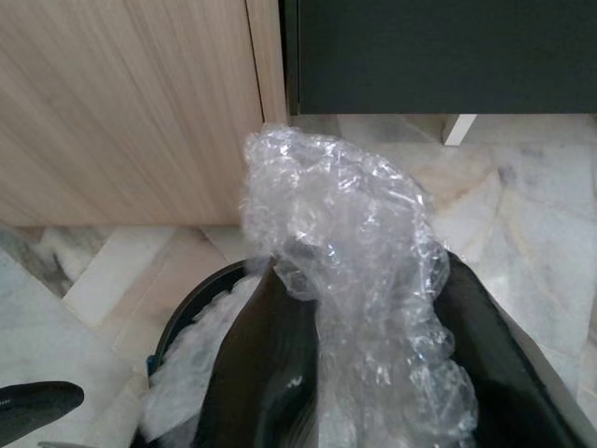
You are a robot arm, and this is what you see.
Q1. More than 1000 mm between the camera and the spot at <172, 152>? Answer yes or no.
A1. No.

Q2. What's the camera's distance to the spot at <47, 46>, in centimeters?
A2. 34.6 cm.

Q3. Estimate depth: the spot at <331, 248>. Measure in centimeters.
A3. 7.6 cm.

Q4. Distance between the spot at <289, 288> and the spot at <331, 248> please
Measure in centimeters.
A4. 1.3 cm.

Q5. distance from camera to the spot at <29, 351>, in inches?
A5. 29.0 in.

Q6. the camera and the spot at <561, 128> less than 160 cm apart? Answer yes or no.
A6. Yes.

